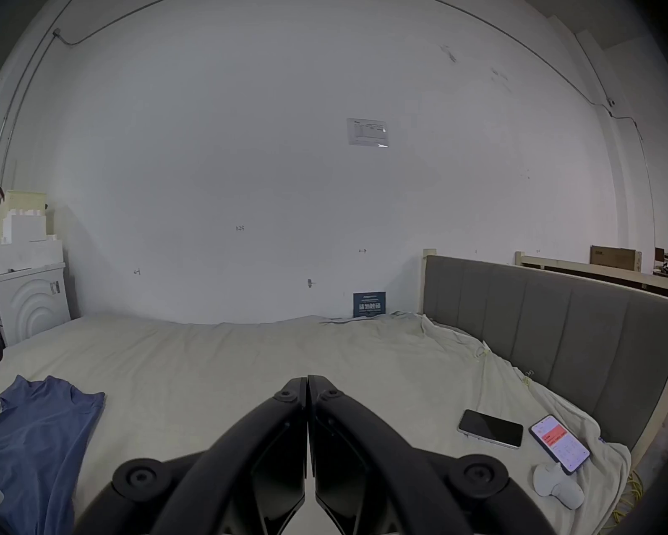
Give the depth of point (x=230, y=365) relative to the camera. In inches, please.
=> Around 26 in.
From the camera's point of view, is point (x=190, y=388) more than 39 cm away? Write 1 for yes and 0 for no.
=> 1
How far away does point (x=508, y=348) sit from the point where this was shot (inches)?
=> Roughly 22 in.
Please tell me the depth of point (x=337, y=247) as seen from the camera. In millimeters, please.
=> 1189 mm from the camera.
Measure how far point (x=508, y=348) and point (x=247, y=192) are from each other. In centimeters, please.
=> Somewhere around 124 cm.
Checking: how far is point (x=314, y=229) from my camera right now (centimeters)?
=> Somewhere near 116 cm.
